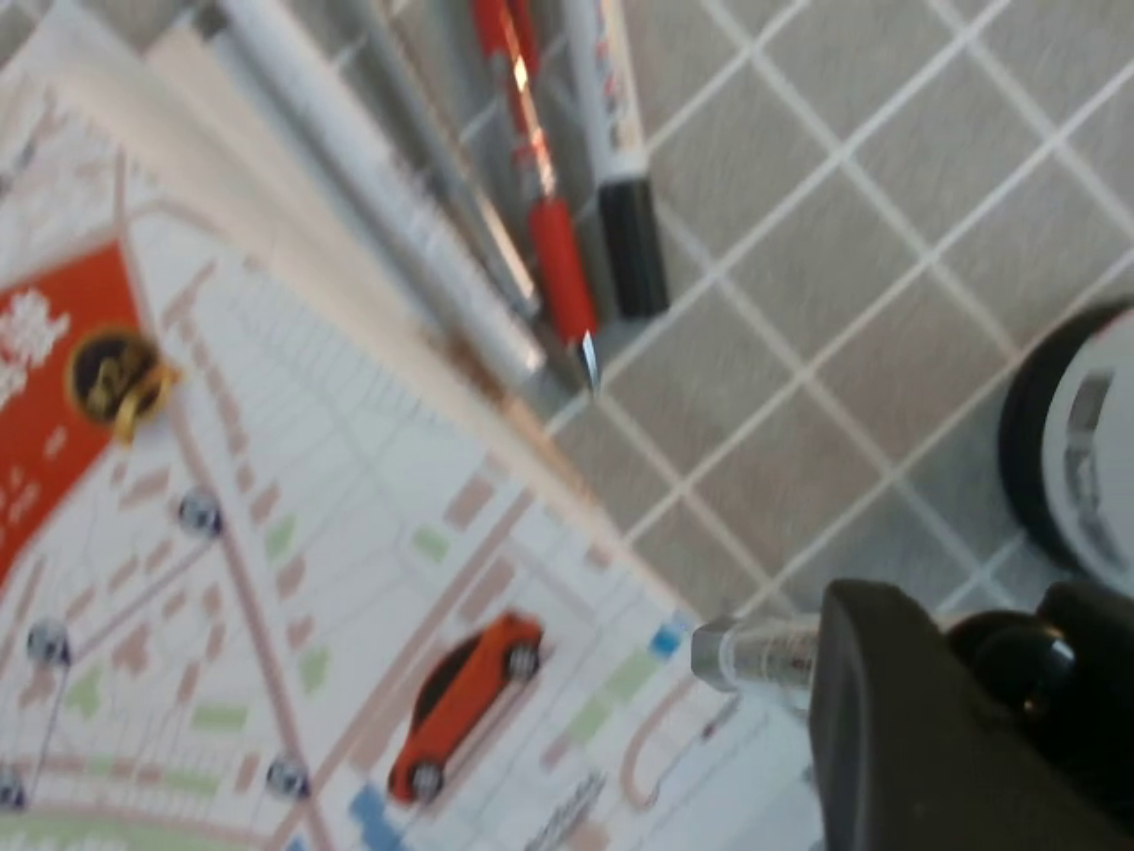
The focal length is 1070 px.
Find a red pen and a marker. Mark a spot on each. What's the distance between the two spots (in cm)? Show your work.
Red pen: at (505, 27), depth ≈ 30.0 cm
Marker: at (615, 149), depth ≈ 29.6 cm
Offset across the image ≈ 4.6 cm
Depth offset = 30.0 - 29.6 = 0.4 cm
Distance = sqrt(offset across the image^2 + depth offset^2) = sqrt(4.6^2 + 0.4^2) = 4.6 cm
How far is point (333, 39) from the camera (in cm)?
31.0
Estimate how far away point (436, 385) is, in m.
0.283
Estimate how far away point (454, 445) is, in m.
0.278
